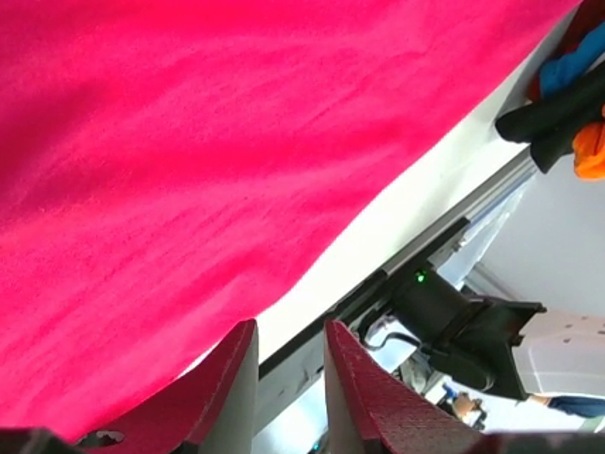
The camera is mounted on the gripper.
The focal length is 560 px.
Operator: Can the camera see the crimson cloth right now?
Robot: Yes
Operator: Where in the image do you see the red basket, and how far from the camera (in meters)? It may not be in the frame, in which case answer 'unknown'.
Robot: unknown
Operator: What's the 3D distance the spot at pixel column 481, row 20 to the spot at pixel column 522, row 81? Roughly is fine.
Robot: 0.16 m
